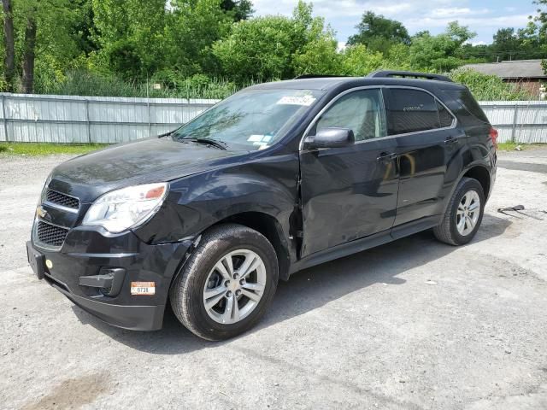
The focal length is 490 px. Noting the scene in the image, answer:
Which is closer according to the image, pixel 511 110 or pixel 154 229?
pixel 154 229

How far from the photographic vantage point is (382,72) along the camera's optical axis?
500cm

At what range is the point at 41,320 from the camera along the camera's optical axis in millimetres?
3781

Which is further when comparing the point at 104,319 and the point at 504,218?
the point at 504,218

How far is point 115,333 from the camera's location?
362 cm

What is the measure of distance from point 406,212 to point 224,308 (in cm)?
221

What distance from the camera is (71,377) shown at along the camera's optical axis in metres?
3.05

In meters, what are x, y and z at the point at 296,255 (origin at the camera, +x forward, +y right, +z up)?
(3.91, 0.18, -0.40)

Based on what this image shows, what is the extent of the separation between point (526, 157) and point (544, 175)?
3.80 m

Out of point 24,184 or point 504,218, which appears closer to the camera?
point 504,218

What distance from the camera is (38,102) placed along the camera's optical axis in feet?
50.4

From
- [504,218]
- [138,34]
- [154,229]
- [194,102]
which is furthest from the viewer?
[138,34]

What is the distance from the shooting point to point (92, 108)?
15703mm

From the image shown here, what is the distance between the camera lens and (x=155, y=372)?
3.10 meters

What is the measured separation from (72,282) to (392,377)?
2134mm

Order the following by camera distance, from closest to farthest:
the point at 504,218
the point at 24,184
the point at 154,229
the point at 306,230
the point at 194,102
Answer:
the point at 154,229
the point at 306,230
the point at 504,218
the point at 24,184
the point at 194,102

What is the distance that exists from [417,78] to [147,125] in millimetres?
11994

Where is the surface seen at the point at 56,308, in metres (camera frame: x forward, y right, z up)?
(3.98, -1.75, -0.84)

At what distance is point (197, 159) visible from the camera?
3.56 m

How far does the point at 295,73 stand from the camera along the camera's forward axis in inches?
827

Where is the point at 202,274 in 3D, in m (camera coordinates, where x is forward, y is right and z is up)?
(3.23, -0.47, -0.46)

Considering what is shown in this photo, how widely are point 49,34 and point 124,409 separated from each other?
18.6 metres

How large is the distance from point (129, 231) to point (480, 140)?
4251 millimetres
